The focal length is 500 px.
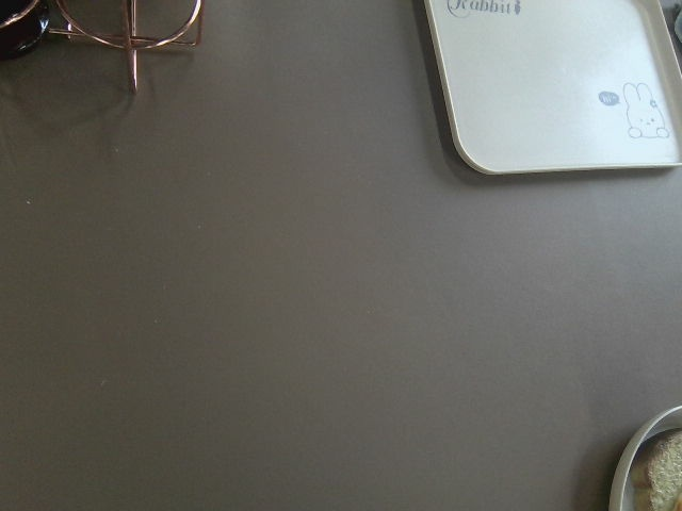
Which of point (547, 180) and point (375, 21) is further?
point (547, 180)

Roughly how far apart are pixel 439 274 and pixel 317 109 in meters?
0.166

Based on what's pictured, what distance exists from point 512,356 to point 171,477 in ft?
0.896

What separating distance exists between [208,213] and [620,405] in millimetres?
386

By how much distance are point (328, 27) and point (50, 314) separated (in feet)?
1.003

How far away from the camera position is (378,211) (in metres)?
0.396

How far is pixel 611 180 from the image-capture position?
48.9cm

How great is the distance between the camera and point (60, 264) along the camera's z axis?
1.027 ft

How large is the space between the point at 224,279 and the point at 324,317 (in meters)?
0.077

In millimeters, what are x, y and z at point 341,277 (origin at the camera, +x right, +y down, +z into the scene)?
(0, 14, 375)

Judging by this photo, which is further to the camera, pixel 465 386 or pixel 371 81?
pixel 371 81

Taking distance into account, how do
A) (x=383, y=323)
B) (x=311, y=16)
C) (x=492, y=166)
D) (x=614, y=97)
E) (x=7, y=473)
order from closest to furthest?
(x=7, y=473), (x=383, y=323), (x=311, y=16), (x=492, y=166), (x=614, y=97)

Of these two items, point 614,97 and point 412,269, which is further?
point 614,97

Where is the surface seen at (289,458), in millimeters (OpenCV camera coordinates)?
(-35, 135, 335)

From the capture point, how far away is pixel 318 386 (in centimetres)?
35.1

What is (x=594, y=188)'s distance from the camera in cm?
47.9

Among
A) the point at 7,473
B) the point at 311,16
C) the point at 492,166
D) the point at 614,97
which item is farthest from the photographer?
the point at 614,97

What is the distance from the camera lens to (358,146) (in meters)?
0.402

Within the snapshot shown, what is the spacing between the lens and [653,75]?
54.3 cm

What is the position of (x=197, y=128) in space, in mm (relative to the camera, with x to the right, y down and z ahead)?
(-105, -95, 361)

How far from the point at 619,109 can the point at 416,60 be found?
0.235m

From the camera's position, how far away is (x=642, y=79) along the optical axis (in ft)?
1.753

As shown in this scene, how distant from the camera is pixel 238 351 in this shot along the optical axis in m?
0.338
